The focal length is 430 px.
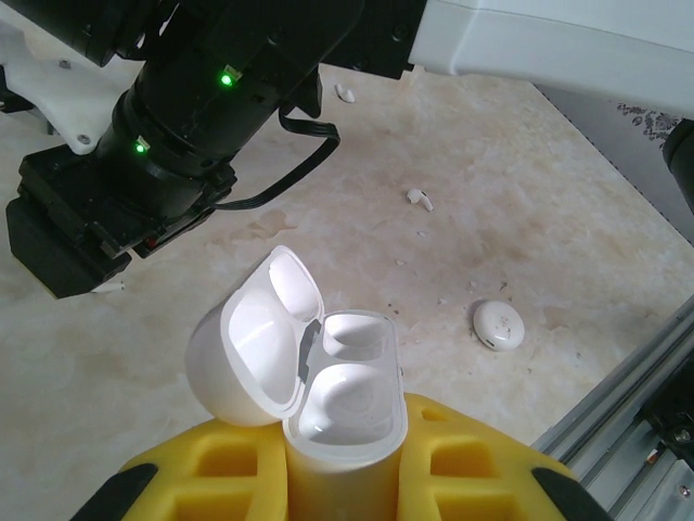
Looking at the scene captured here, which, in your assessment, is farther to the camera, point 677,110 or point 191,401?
point 191,401

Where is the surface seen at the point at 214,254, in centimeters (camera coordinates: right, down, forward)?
(-10.4, -0.8, 35.3)

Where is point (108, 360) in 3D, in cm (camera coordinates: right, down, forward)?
(-15.5, 6.5, 28.4)

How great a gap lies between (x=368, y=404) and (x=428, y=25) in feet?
0.40

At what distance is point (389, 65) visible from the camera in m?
0.15

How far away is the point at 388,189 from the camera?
0.47m

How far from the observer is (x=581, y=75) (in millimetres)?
153

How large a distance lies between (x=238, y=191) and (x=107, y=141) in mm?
192

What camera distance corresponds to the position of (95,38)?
0.518 feet

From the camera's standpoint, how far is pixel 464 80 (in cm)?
66.5

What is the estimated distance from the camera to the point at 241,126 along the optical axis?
18.5 centimetres

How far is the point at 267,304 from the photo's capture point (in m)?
0.09

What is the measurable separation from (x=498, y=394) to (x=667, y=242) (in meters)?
0.43

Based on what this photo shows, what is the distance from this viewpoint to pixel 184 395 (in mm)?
288

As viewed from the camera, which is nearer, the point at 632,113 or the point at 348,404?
the point at 348,404

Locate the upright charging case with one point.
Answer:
(345, 407)

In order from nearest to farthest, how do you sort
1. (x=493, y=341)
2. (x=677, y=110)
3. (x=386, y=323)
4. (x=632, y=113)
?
(x=386, y=323), (x=677, y=110), (x=493, y=341), (x=632, y=113)

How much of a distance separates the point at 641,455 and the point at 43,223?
1.659ft
